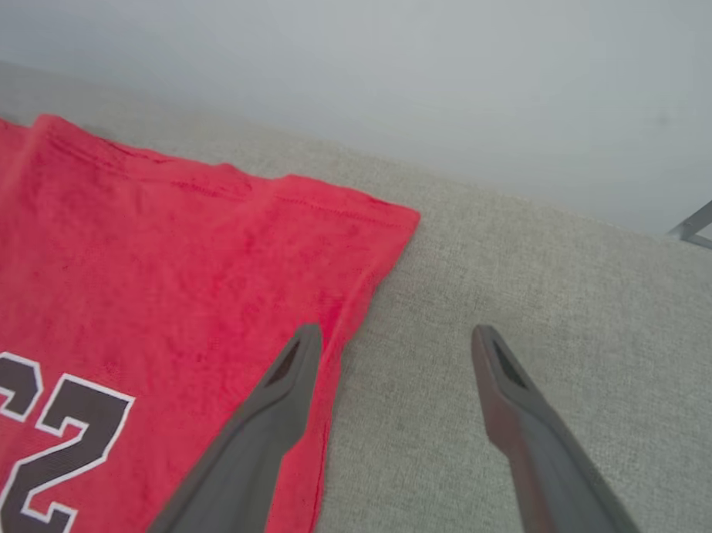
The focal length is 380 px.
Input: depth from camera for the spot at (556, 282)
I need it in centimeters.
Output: 23 cm.
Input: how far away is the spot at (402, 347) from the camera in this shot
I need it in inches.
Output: 8 in.
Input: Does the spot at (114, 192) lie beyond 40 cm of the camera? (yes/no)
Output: No.
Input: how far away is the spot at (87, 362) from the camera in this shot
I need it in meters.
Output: 0.22 m.
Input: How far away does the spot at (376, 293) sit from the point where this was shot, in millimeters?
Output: 229 mm.
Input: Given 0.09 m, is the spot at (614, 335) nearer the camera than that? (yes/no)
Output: No.
